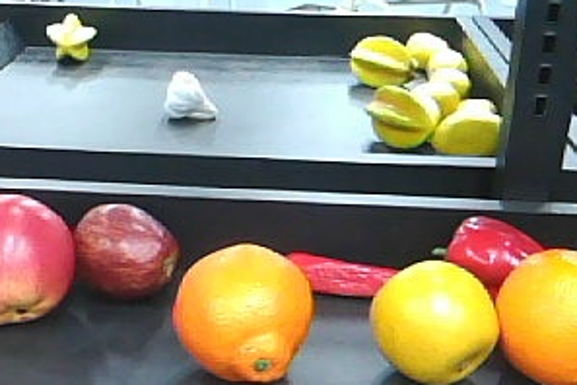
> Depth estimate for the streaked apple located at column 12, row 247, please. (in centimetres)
67.7 centimetres
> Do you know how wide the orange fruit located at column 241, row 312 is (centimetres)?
8.8 centimetres
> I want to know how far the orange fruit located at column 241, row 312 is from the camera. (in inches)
23.9 inches
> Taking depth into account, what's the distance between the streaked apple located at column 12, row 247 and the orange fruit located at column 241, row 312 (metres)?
0.180 metres
